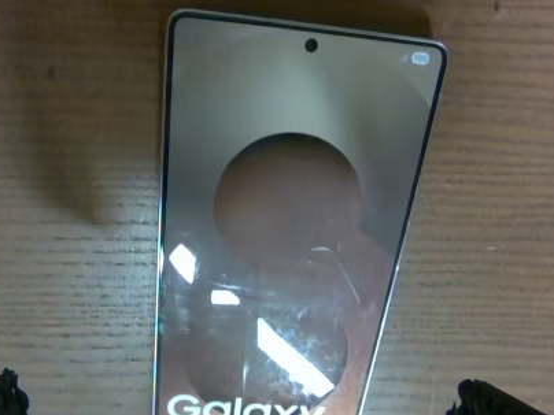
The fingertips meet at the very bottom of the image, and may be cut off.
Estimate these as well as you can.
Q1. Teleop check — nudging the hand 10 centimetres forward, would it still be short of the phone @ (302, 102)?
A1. no

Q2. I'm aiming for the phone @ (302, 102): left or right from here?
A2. right

